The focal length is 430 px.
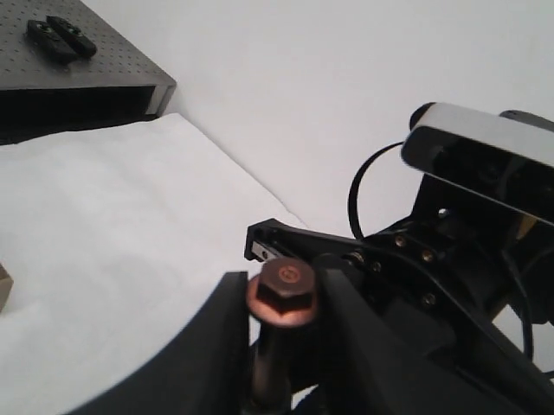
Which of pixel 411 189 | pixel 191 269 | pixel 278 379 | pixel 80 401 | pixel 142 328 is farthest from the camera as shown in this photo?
pixel 411 189

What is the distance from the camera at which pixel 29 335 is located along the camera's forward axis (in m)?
0.400

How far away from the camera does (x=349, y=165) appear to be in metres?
0.777

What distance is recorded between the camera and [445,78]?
669 millimetres

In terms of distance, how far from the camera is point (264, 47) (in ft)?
2.564

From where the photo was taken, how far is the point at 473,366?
0.157 meters

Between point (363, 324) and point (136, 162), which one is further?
point (136, 162)

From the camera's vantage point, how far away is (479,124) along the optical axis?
0.162 meters

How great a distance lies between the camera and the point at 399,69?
693 mm

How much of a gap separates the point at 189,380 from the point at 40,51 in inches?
29.30

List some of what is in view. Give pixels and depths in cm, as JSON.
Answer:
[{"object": "copper bolt", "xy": [281, 293], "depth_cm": 9.7}]

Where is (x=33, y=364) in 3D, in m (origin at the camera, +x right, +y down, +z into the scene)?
(-0.217, 0.156, 0.383)

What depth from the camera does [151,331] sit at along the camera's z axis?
47.3 cm

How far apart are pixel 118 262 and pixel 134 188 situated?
0.151 metres

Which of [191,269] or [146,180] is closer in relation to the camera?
[191,269]

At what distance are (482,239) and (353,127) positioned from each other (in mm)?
584

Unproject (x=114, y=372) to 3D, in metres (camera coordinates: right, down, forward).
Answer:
(-0.158, 0.178, 0.418)

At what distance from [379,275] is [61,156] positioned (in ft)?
1.815
